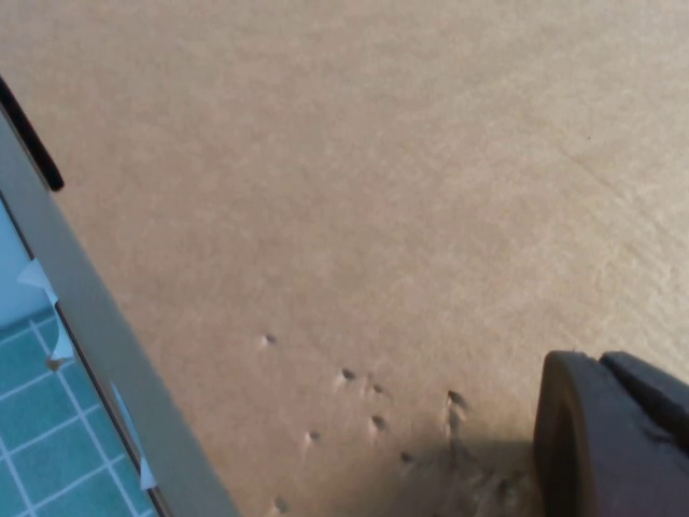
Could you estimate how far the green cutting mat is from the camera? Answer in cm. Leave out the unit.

42.4

